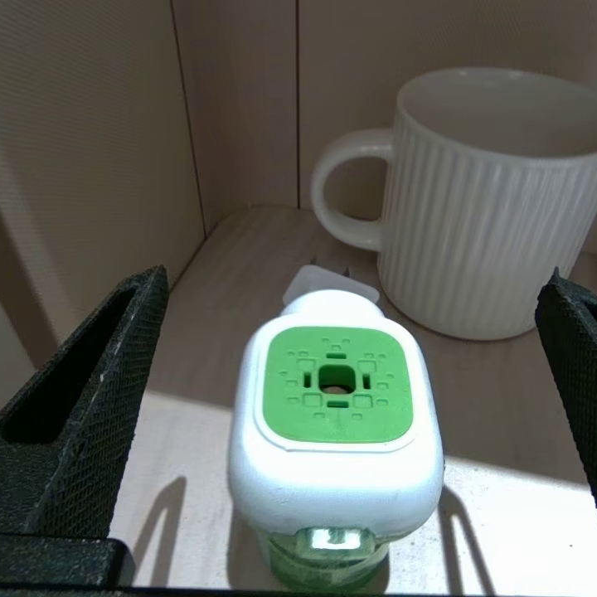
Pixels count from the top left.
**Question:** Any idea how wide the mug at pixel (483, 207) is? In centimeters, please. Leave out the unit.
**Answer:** 11.2

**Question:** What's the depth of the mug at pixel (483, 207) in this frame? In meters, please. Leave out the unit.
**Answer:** 0.205

